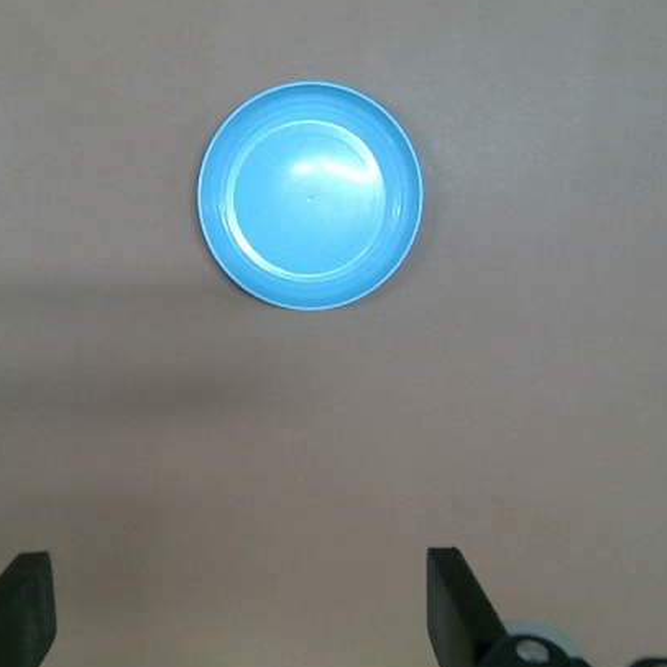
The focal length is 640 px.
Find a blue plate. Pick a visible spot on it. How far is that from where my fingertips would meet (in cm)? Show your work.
Where the fingertips would meet: at (242, 557), depth ≈ 16.4 cm
Blue plate: at (311, 183), depth ≈ 57.1 cm
Ahead = object depth - fingertip depth = 57.1 - 16.4 = 40.7 cm
Right of the fingertips ≈ 3.5 cm
Down from the fingertips ≈ -18.8 cm
Total distance = √(ahead² + right² + down²) = √(40.7² + 3.5² + (-18.8)²) = 45.0 cm
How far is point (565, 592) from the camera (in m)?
0.650
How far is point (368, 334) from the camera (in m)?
0.603
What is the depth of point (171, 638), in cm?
67.5
